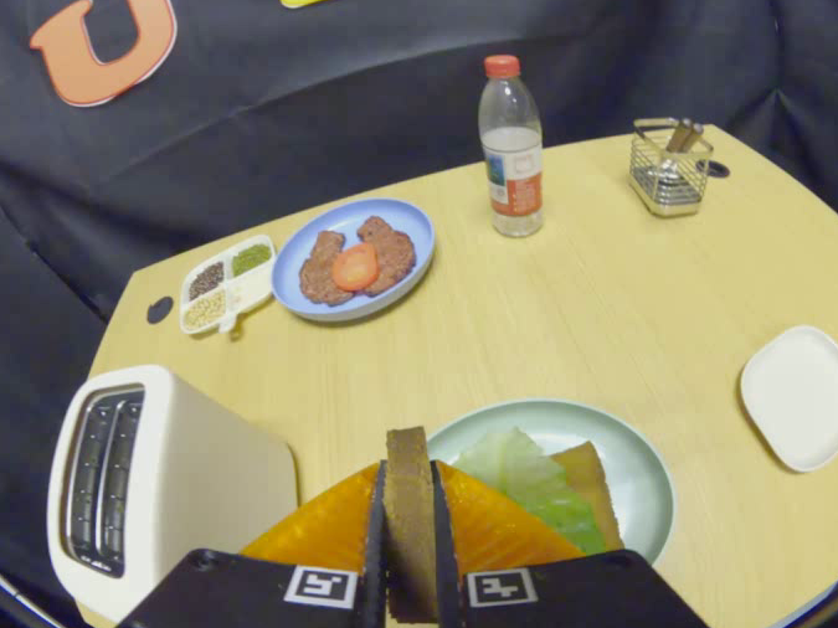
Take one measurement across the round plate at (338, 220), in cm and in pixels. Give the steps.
True span ≈ 21.0 cm
Edges: (273, 287), (433, 233)
Apparent span = √((433 - 273)² + (287 - 233)²) = 169 px
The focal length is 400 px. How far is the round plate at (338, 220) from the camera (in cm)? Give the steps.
Depth = focal length × true span / apparent span = 400 × 21.0 / 169 = 49.7 cm
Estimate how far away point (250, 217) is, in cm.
72.2
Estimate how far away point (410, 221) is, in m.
0.501
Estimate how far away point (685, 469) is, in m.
0.216
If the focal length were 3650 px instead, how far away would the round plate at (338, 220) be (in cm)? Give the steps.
Depth = focal length × true span / apparent span = 3650 × 21.0 / 169 = 453.6 cm
